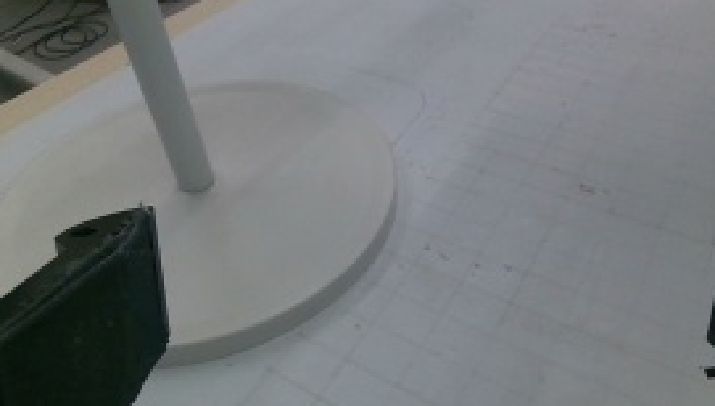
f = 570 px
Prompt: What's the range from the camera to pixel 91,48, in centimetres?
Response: Close to 206.6 centimetres.

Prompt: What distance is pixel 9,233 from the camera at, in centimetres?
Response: It's roughly 29.2 centimetres from the lens.

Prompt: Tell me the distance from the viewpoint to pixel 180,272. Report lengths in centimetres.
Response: 26.3 centimetres, roughly.

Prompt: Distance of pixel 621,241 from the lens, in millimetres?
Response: Looks like 271 millimetres.

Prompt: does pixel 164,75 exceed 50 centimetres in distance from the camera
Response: nope

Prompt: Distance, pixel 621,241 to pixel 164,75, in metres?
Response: It comes to 0.228 metres.

